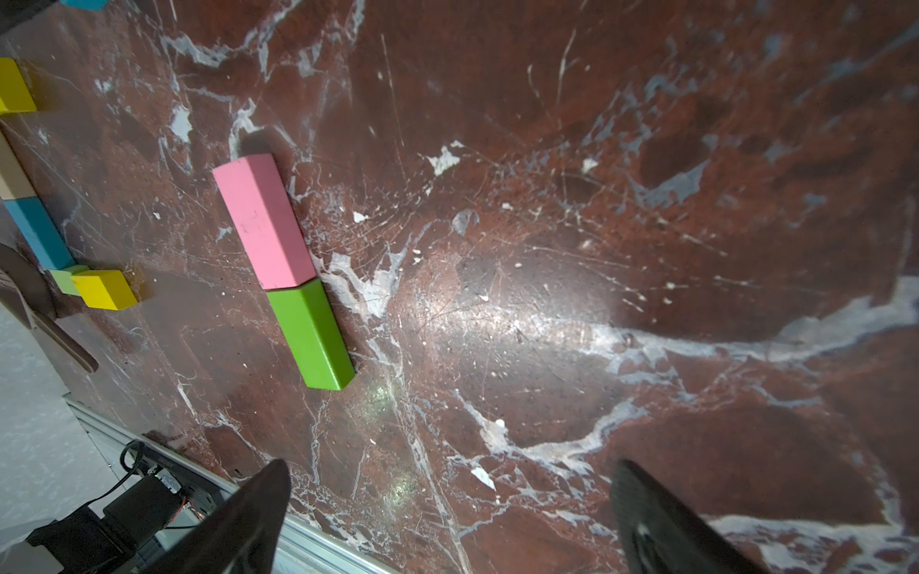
offset to the pink block @ (x=247, y=178), gripper frame - left 9.5 cm; up 6.4 cm; forward 9.2 cm
offset to the green block @ (x=301, y=305), gripper frame - left 7.9 cm; up 0.4 cm; forward 8.5 cm
end effector tip to the yellow block @ (x=103, y=288) distance - 34.0 cm
